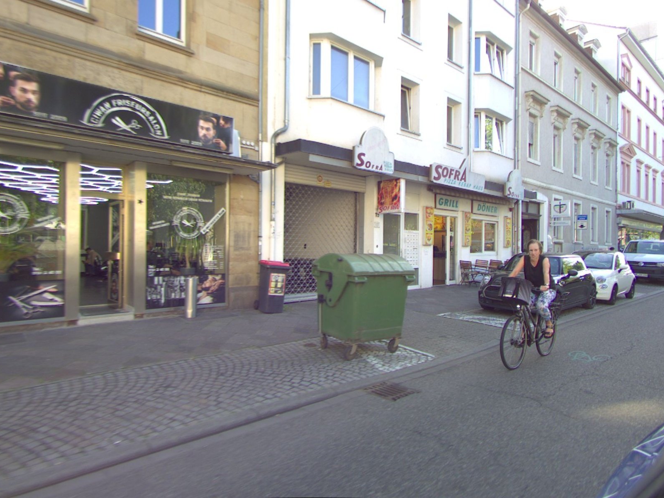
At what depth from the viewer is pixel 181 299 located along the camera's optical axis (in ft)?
26.2

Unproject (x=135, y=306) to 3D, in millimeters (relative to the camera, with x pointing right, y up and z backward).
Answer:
(-3597, -1015, -7389)

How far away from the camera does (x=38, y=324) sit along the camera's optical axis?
6.38 m

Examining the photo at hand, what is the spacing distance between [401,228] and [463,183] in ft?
7.67

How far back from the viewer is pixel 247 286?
894 centimetres

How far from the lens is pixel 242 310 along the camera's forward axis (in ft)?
28.1

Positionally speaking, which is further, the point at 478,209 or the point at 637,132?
the point at 637,132

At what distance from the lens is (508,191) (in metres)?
15.4

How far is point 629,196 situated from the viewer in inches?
1177

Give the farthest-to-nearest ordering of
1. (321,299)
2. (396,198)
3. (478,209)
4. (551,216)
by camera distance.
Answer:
(551,216)
(478,209)
(396,198)
(321,299)

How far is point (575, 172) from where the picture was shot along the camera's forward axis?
22685 millimetres

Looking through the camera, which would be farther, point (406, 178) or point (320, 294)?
point (406, 178)

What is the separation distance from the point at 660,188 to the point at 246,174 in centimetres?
4099

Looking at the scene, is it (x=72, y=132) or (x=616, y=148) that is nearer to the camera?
(x=72, y=132)

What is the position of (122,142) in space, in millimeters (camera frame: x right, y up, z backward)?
(-3284, 1596, -6304)

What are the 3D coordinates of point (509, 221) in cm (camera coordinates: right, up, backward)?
(727, 107, -1724)

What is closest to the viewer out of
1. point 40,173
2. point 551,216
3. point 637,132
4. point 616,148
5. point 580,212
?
point 40,173

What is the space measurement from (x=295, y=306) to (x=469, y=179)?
7144mm

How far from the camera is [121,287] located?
7785 mm

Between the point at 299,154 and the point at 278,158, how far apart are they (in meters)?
0.49

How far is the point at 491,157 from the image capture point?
15.2 meters

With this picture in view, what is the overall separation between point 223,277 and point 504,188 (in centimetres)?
1086

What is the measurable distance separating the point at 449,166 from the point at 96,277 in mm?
10835
